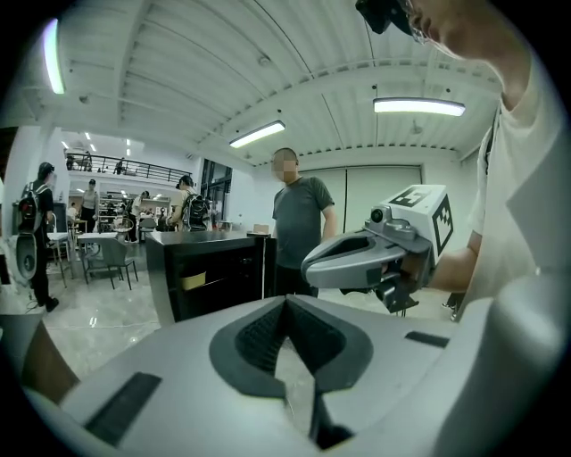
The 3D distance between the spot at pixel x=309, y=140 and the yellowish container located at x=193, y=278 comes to 3.31 meters.
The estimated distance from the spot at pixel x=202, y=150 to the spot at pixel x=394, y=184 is 4.84 meters.
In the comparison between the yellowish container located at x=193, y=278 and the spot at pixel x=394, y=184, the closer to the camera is the yellowish container located at x=193, y=278.
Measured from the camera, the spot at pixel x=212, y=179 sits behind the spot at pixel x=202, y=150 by 2.16 meters.
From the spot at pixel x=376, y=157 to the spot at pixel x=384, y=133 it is 0.67 meters.
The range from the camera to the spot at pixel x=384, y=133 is 1.98 meters.
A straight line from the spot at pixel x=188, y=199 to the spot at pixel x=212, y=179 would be 4.35 meters long.
